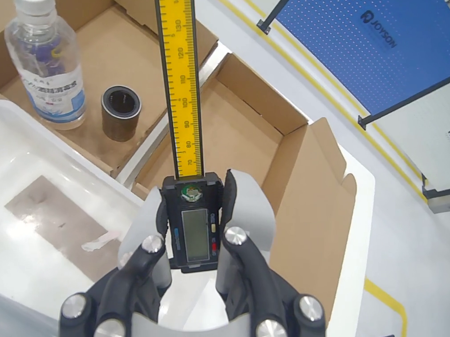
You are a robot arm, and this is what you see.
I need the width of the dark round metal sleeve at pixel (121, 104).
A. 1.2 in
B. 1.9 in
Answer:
B. 1.9 in
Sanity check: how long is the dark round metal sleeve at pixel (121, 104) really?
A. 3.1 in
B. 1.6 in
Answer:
A. 3.1 in
